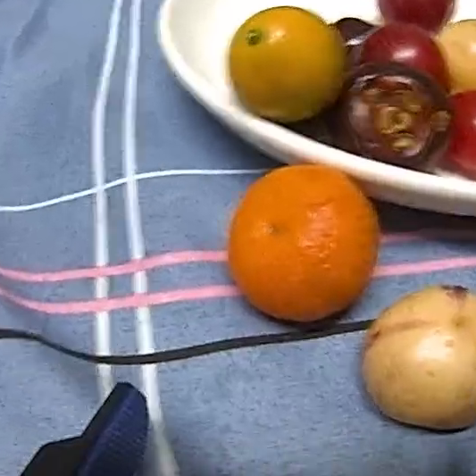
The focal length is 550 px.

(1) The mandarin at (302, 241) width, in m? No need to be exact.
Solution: 0.04 metres
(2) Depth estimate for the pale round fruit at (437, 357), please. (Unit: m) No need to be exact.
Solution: 0.13 metres
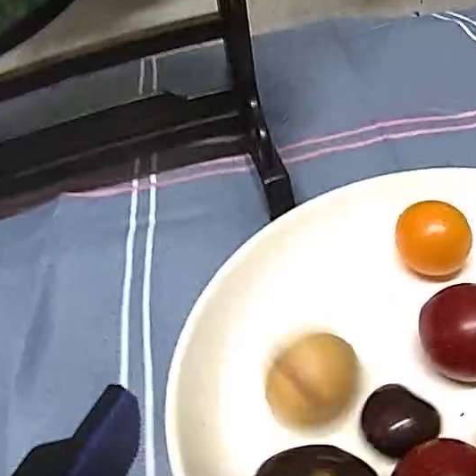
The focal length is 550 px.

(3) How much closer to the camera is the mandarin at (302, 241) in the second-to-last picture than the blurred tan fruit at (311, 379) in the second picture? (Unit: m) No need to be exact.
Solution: 0.06 metres
